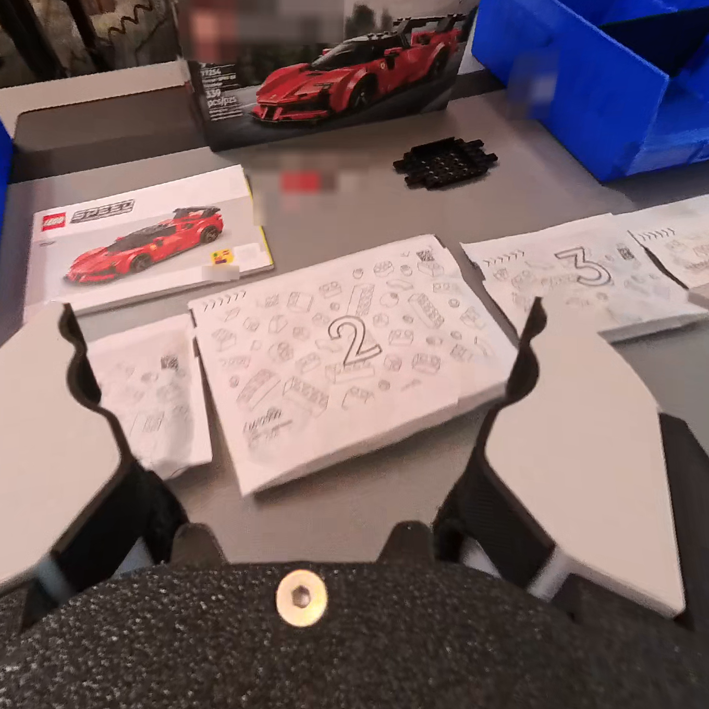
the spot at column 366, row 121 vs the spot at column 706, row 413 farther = spot at column 366, row 121
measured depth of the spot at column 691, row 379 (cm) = 31.6
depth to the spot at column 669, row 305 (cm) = 32.5
